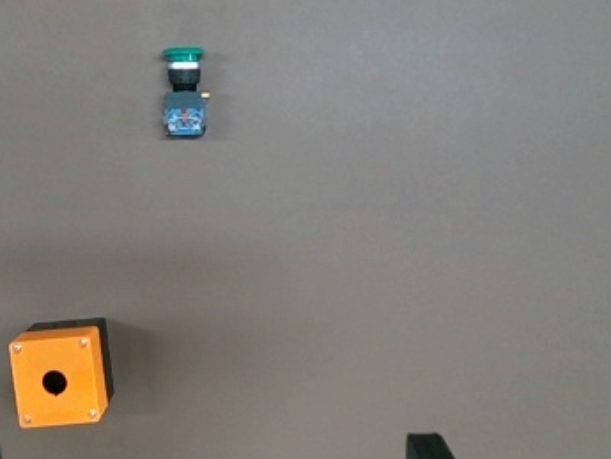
the depth at the orange box at (55, 374)? Use a full sentence.
From the viewpoint of this photo, the orange box at (55, 374) is 59.9 cm away.
the depth at point (574, 105)? Use a full sentence.
From the viewpoint of this photo, point (574, 105) is 64.4 cm away.
the depth at point (215, 199)? Use a full sentence.
From the viewpoint of this photo, point (215, 199) is 63.7 cm away.
the depth at point (319, 369)? Use a full sentence.
From the viewpoint of this photo, point (319, 369) is 66.5 cm away.
the depth at point (480, 38)? Use a full sentence.
From the viewpoint of this photo, point (480, 38) is 63.1 cm away.
the depth at point (139, 252)? Use a full sentence.
From the viewpoint of this photo, point (139, 252) is 64.0 cm away.
Distance from camera to point (98, 307): does it exceed 140 cm?
No
